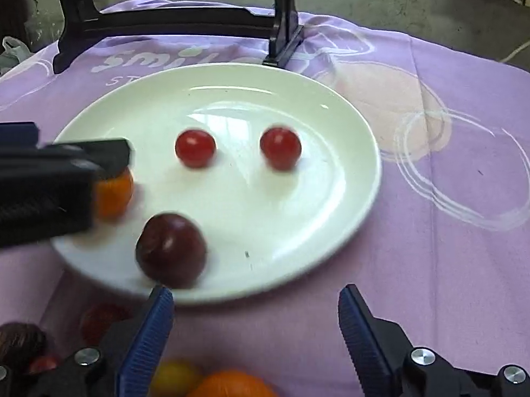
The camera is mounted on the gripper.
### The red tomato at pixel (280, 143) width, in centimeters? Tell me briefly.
The real width of the red tomato at pixel (280, 143) is roughly 2.8 centimeters.

